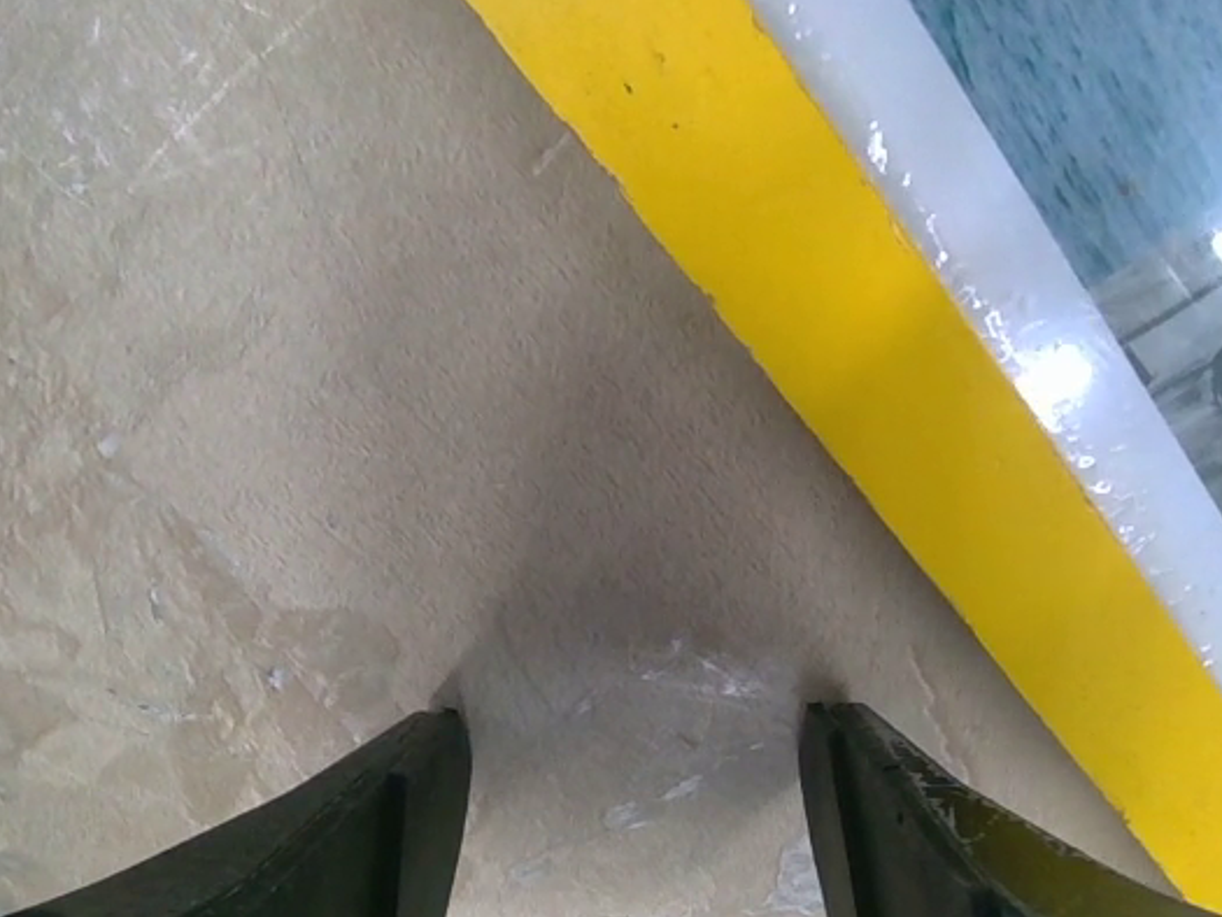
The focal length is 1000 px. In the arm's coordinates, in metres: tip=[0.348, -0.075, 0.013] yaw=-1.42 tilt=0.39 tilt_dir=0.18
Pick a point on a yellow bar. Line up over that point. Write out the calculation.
Yellow bar: pixel (1218, 811)
Where the gripper would land: (642, 722)
Error right in the image ≈ 0.077 m
Error up in the image ≈ 0.000 m
Image right, in the arm's axes = (cos(yaw), sin(yaw)) = (cos(-1.42), sin(-1.42)) = (0.150, -0.989)
Image up, in the arm's axes = (-sin(yaw), cos(yaw)) = (0.989, 0.150)
Move = error right * image right + error up * image up = 0.077 * (0.150, -0.989) + 0.000 * (0.989, 0.150) = (0.012, -0.076) m
Goal = tip + move = (0.348, -0.075) + (0.012, -0.076) = (0.360, -0.151) m
Length of the move = sqrt(0.012^2 + (-0.076)^2) = 0.077 m
Lined up already (within 0.02 m)? 0.077 >= 0.02, so no
